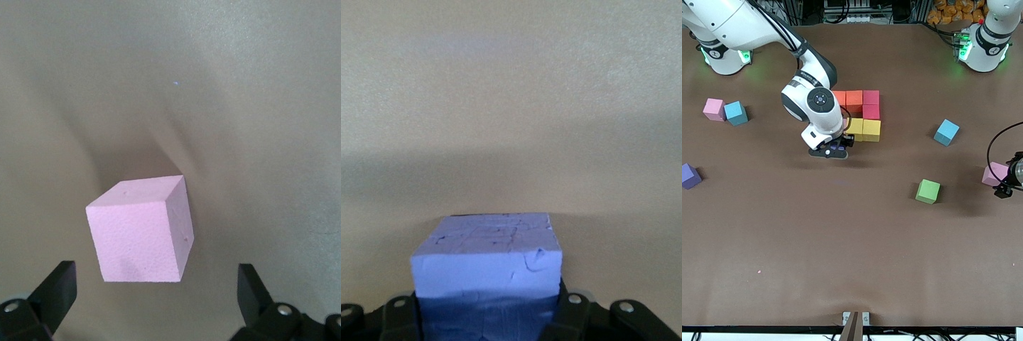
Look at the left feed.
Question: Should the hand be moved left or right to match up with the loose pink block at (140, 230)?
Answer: left

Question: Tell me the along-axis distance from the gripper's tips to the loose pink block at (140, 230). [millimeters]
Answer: about 25 millimeters

